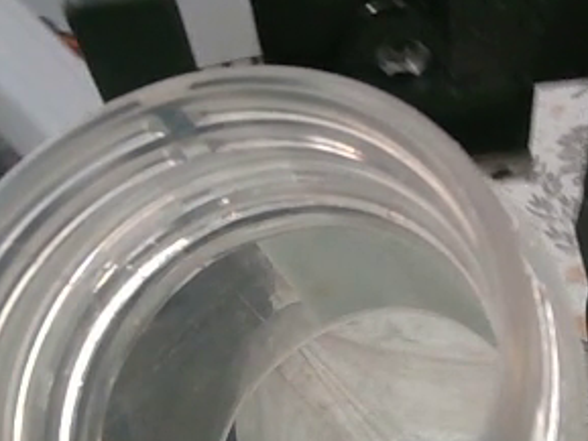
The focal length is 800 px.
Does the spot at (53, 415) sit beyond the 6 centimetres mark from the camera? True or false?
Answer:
True.
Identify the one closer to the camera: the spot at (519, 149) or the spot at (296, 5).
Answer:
The spot at (296, 5).
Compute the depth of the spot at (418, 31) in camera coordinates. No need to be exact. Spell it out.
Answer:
Nineteen centimetres.
